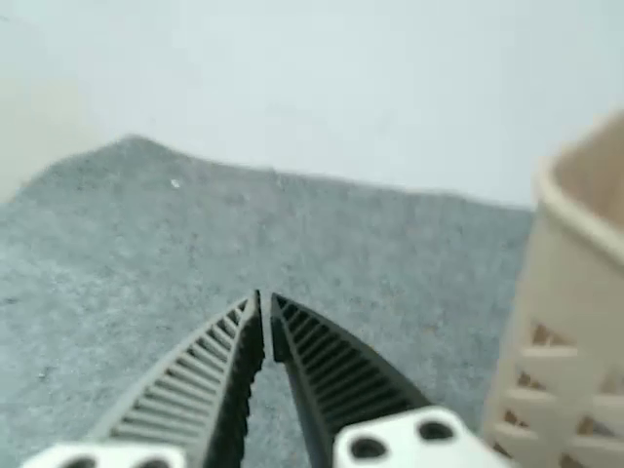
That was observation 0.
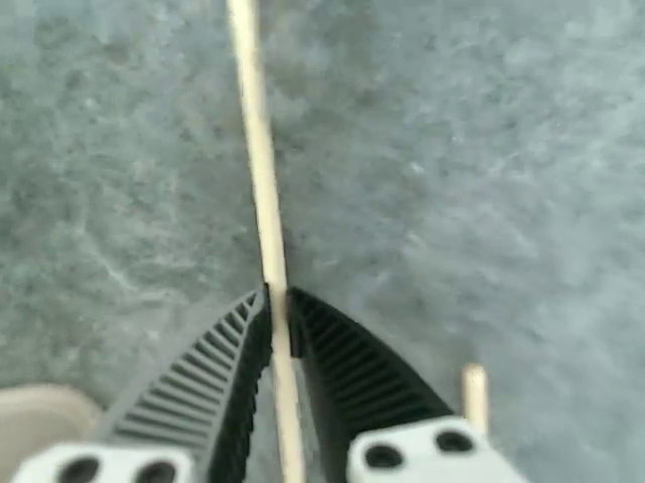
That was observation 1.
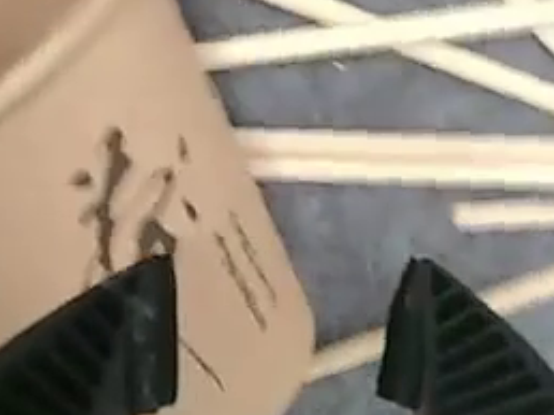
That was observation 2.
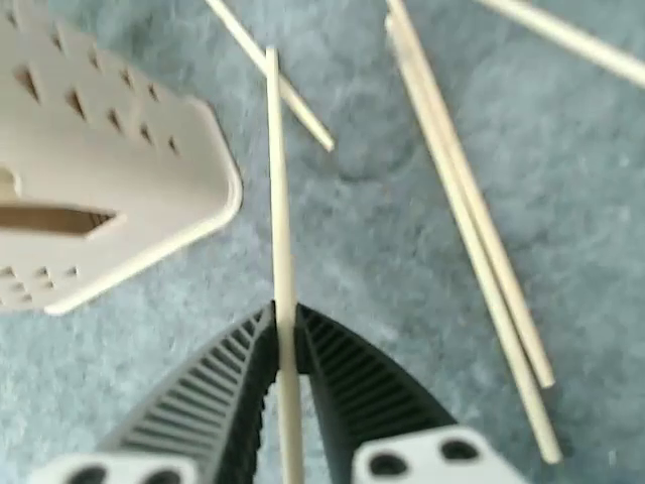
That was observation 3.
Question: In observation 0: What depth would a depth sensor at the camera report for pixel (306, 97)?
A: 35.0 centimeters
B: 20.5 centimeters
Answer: A: 35.0 centimeters

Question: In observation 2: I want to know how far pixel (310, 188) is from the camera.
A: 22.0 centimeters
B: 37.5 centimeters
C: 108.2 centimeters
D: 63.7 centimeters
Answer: A: 22.0 centimeters

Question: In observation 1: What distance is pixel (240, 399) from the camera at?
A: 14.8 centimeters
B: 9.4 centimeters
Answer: B: 9.4 centimeters

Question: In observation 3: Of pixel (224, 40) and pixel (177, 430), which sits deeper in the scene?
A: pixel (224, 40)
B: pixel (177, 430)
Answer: A: pixel (224, 40)

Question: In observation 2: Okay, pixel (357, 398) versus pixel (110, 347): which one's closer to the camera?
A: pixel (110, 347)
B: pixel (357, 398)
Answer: A: pixel (110, 347)

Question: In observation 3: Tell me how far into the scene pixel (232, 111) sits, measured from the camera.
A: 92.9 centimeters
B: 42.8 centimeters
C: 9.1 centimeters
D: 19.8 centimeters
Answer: D: 19.8 centimeters

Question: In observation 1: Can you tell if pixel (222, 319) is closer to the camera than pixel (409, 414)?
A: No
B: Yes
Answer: A: No

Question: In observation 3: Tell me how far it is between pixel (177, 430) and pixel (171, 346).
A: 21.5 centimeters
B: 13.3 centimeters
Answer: B: 13.3 centimeters

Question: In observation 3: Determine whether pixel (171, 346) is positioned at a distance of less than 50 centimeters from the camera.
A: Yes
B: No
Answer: A: Yes

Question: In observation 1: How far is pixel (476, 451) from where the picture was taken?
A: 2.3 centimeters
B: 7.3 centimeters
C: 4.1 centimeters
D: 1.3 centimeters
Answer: B: 7.3 centimeters

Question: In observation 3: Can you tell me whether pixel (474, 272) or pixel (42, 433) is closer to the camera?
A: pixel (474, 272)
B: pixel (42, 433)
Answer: A: pixel (474, 272)

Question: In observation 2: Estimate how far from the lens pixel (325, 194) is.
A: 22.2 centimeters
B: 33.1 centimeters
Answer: A: 22.2 centimeters

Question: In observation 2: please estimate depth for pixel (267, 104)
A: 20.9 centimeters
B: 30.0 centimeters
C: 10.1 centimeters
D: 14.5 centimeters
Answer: A: 20.9 centimeters

